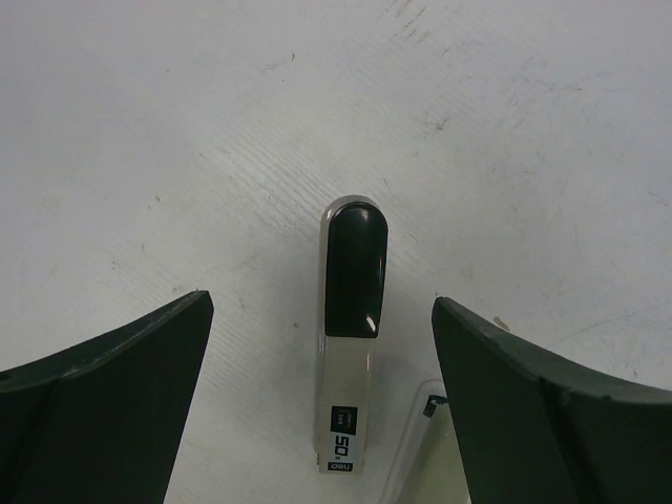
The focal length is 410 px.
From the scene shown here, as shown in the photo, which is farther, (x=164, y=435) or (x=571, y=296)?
(x=571, y=296)

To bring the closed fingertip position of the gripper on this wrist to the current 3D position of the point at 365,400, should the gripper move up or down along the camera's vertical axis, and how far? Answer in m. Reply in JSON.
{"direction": "down", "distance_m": 0.054}

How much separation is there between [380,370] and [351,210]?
0.110 meters

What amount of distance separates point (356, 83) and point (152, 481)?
219mm

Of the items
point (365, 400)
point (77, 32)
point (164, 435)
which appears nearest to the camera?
point (164, 435)

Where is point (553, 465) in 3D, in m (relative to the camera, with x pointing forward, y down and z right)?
(0.067, 0.034, 0.036)

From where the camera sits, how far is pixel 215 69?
240 millimetres

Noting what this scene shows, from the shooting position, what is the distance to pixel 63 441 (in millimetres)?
71

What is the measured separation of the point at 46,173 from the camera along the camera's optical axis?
0.240 meters

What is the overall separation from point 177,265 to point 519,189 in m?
0.208

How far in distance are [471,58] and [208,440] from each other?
27.8 cm

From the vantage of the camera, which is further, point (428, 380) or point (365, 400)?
point (428, 380)

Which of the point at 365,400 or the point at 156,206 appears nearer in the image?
the point at 365,400

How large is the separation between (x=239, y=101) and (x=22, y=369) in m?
0.196

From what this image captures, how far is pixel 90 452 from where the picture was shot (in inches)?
3.11

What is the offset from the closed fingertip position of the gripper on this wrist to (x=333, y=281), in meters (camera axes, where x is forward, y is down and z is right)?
(0.041, -0.006, 0.005)

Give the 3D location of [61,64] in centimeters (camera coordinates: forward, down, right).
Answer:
(23.8, -11.2, -15.9)

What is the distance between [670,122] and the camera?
0.247 m

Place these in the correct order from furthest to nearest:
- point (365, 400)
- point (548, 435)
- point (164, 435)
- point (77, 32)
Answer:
point (77, 32)
point (365, 400)
point (164, 435)
point (548, 435)

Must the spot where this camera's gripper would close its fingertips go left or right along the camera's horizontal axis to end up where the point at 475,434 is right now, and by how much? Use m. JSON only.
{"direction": "right", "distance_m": 0.041}

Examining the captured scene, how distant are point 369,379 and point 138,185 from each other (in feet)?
0.564

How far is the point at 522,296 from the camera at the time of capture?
249mm

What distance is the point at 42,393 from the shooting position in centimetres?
6.6

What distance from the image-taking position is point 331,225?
187mm

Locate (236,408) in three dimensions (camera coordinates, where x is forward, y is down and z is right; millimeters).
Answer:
(247, 91, -58)

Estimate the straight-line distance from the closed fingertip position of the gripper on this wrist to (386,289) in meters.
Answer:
0.104

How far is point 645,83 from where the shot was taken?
9.69 inches
